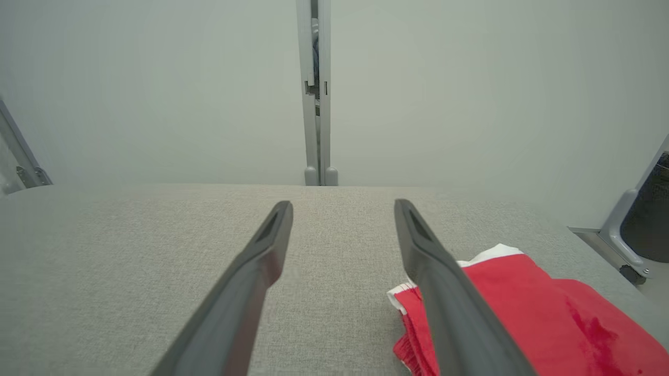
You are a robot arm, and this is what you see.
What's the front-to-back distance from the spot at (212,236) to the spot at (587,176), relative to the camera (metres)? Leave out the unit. 0.461
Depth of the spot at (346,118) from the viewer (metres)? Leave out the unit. 0.772
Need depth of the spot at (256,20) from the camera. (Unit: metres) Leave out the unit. 0.654
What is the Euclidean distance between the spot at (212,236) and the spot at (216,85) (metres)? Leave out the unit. 0.557
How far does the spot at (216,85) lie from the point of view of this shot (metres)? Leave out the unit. 0.740
